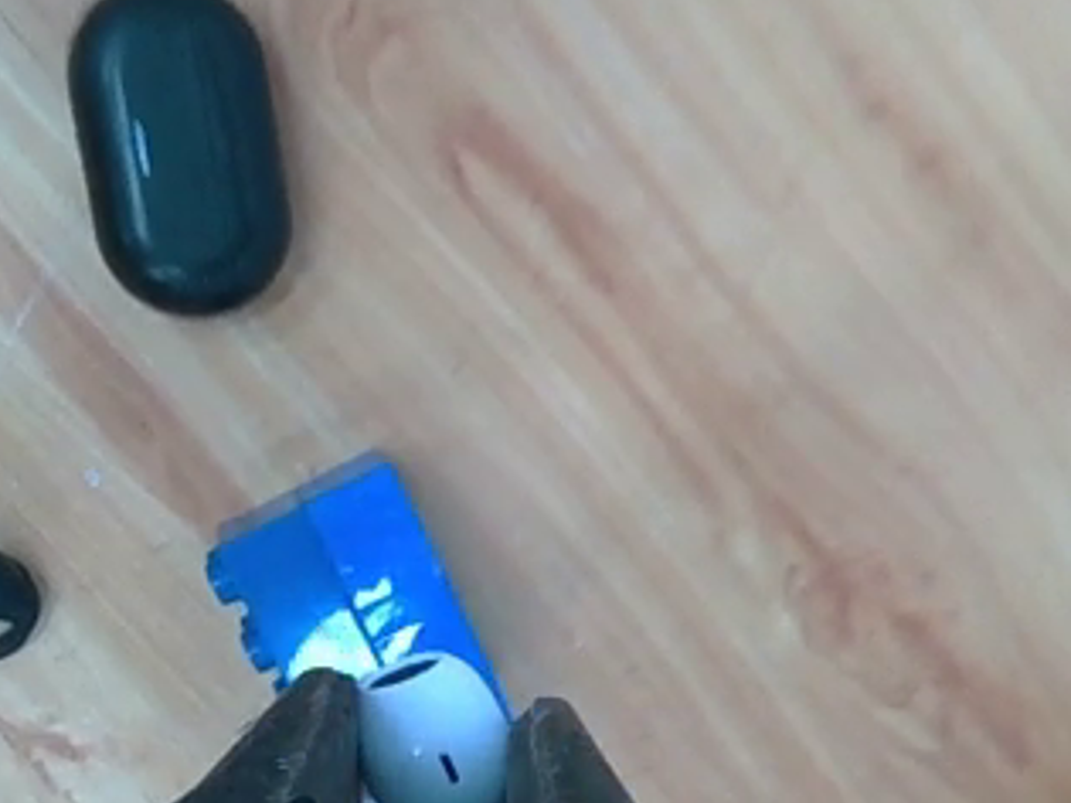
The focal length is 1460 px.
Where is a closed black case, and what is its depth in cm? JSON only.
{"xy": [175, 144], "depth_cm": 28.4}
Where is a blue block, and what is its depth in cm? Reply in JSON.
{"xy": [334, 583], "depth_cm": 29.4}
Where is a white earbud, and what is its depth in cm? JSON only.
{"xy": [436, 743], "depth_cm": 13.7}
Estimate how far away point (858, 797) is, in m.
0.359
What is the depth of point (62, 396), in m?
0.310
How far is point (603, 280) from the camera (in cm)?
32.8
